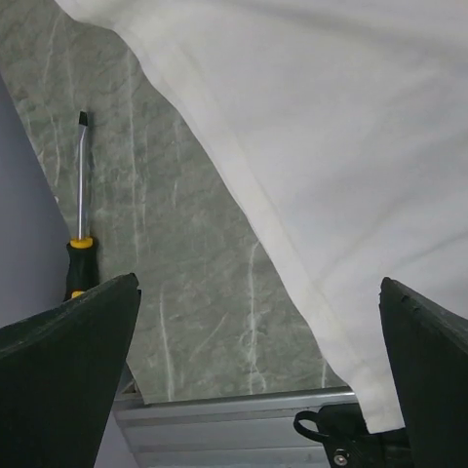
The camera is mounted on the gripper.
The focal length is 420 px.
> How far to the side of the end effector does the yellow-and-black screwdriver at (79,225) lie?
About 15.0 cm to the left, I think.
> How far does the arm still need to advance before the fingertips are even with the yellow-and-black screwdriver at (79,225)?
Approximately 13.5 cm.
